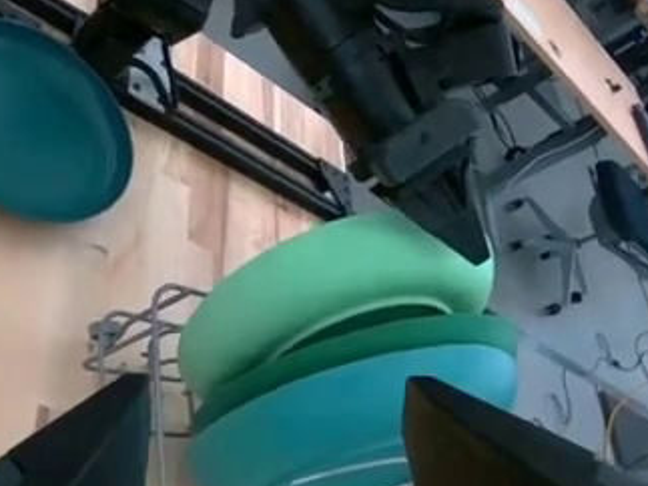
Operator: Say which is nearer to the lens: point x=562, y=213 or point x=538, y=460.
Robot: point x=538, y=460
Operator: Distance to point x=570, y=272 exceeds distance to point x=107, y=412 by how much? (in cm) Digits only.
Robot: 375.7
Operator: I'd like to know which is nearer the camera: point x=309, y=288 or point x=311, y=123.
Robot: point x=309, y=288
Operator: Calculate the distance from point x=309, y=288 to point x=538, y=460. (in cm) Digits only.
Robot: 33.2
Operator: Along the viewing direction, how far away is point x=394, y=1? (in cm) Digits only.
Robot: 37.7
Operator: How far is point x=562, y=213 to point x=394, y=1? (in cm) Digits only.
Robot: 388.2
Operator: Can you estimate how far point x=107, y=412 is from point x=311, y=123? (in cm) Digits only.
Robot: 86.1
